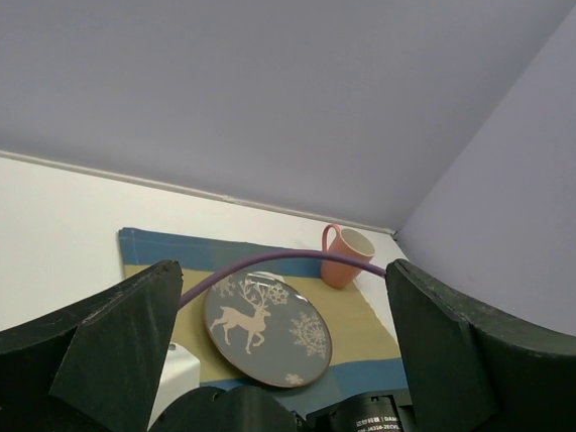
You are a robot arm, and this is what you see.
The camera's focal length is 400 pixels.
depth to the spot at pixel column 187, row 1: 0.619 metres.
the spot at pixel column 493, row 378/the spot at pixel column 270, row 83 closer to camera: The spot at pixel column 493, row 378.
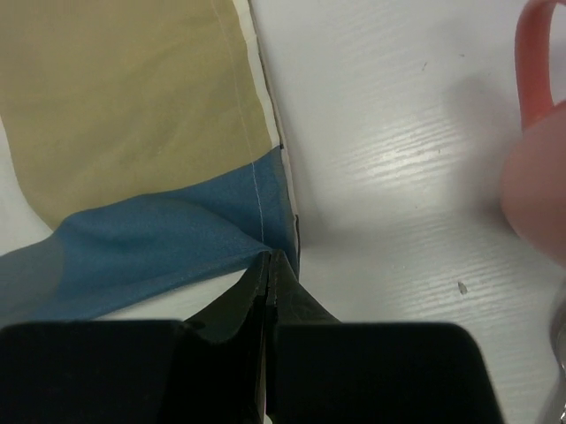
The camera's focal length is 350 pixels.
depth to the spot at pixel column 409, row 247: 0.196 metres.
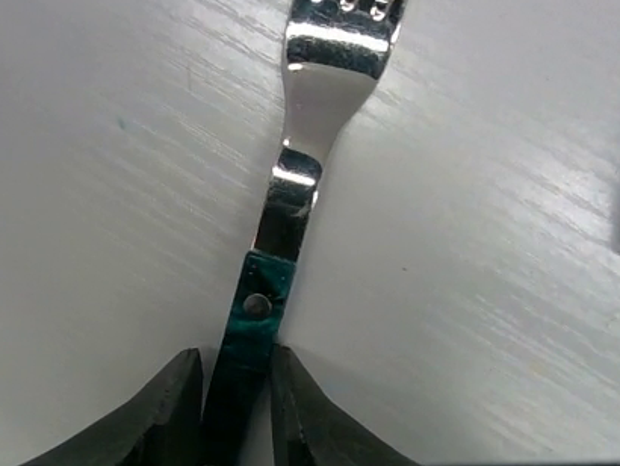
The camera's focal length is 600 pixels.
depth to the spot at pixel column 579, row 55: 0.135 metres.
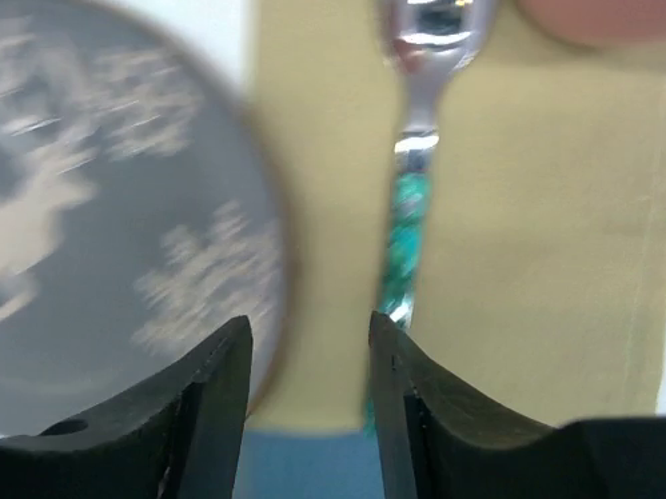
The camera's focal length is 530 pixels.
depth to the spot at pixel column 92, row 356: 0.225 metres.
